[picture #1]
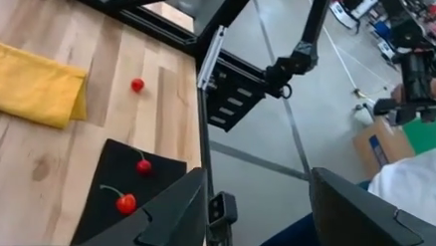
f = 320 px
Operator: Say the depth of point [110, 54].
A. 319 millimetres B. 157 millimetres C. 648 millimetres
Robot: C.
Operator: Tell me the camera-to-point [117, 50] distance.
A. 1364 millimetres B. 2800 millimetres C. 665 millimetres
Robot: C.
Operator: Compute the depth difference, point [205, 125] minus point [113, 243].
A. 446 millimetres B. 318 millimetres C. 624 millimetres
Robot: C.
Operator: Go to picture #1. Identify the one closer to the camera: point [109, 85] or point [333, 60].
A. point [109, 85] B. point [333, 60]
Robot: A.
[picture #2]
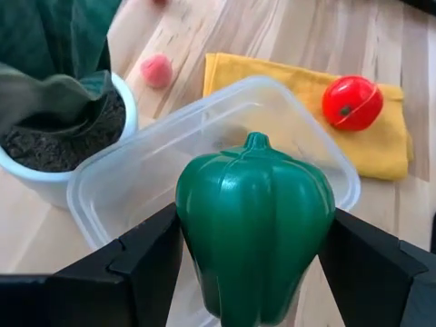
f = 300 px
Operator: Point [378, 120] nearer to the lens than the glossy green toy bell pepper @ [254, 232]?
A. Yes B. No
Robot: B.
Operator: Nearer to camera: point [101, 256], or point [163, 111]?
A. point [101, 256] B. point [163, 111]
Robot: A.
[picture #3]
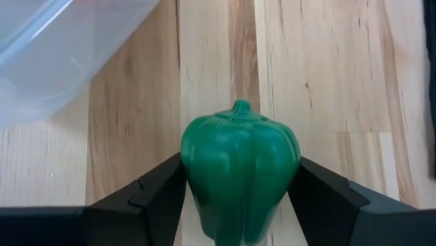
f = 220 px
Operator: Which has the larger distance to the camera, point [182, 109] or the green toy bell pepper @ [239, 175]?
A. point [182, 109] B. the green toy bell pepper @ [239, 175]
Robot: A.
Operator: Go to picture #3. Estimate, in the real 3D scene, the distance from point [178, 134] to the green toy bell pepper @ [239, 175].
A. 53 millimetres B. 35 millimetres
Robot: A.
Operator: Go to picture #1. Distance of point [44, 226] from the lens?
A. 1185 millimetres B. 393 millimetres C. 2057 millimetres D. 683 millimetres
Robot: B.
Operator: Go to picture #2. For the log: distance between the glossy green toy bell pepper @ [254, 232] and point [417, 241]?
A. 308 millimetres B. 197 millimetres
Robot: A.
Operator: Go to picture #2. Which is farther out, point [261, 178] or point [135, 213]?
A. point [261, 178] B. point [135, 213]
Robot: B.
